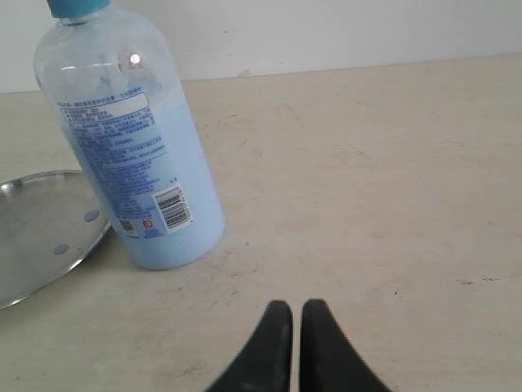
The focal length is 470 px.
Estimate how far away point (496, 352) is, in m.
0.279
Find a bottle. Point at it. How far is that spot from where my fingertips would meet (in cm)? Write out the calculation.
Where the fingertips would meet: pixel (299, 332), depth ≈ 12.0 cm
Bottle: pixel (143, 161), depth ≈ 32.2 cm
Forward = object depth − fingertip depth = 32.2 − 12.0 = 20.2 cm
Right of the fingertips ≈ -10.8 cm
Down from the fingertips ≈ -6.4 cm
Total distance = √(forward² + right² + down²) = √(20.2² + (-10.8)² + (-6.4)²) = 23.8 cm
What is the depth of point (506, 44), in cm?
60.1
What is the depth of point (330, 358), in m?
0.087
